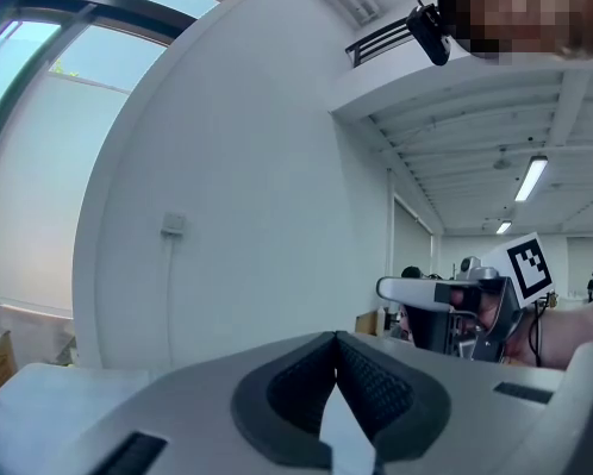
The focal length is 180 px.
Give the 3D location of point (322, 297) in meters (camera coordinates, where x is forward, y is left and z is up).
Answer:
(1.185, -0.168, -0.410)

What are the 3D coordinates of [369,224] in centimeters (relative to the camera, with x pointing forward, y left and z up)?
(165.0, -70.9, 13.4)

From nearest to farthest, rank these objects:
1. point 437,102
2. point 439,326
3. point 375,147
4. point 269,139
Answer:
point 439,326, point 269,139, point 437,102, point 375,147

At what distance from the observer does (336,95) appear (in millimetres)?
1309

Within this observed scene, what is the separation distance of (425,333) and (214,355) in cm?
88.8

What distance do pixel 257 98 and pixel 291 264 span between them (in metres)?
1.00

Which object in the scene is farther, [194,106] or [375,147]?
[375,147]

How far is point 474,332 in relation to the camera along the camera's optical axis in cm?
12.5

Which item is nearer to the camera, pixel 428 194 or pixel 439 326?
pixel 439 326

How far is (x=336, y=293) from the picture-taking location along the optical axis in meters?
1.28

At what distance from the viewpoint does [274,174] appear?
99.6 cm

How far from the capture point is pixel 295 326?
1030 mm

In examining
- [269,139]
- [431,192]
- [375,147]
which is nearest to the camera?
[269,139]

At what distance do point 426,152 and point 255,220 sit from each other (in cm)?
222.4

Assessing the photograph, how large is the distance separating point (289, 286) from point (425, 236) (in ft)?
13.44

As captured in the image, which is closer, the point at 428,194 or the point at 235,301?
the point at 235,301

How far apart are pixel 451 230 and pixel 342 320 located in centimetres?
449.4

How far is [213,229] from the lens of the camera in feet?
2.59

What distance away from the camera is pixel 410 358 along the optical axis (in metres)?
0.06

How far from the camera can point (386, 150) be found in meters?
1.78

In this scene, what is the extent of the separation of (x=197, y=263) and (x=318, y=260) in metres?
0.73

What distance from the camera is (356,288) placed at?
1453 mm

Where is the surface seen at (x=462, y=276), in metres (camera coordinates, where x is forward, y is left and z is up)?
(0.159, -0.200, -0.048)
